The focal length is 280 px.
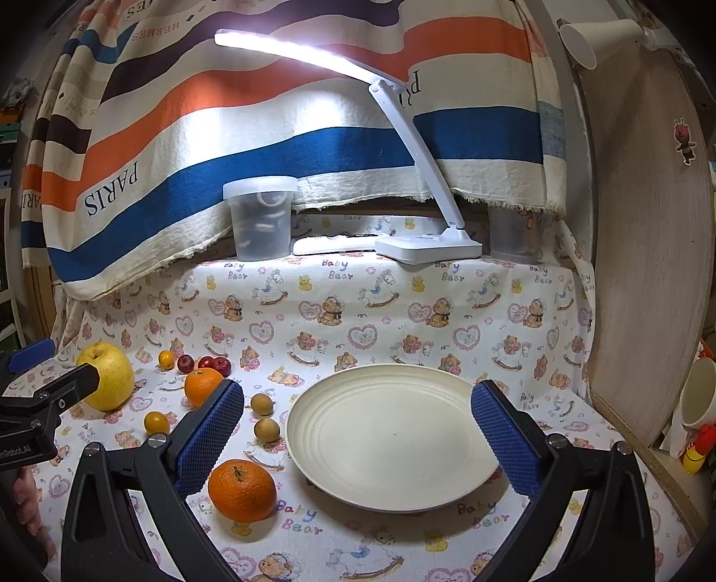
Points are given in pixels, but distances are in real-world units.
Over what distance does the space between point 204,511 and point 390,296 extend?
11.48 inches

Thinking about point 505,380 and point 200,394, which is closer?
point 200,394

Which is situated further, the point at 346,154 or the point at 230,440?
the point at 346,154

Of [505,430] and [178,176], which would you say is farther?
[178,176]

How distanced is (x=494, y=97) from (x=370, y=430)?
378 millimetres

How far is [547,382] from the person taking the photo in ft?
1.007

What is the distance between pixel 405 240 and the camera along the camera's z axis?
31.9 cm

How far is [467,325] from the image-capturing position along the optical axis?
1.076ft

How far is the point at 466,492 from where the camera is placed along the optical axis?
13.9cm

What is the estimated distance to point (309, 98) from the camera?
29.9cm

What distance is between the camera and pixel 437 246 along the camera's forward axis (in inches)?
11.91

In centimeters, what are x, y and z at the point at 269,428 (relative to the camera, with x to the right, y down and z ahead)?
(-8.0, 11.4, 22.0)

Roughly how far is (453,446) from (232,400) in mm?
198

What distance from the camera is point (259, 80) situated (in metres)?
0.299

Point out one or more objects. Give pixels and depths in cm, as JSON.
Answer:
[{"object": "empty cream plate", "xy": [394, 430], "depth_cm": 23.8}, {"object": "counter", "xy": [403, 314], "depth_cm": 32.9}]

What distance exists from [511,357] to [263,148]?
46.2cm

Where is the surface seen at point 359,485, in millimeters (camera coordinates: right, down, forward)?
(1, 140, 176)

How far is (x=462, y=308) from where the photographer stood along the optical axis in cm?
32.2
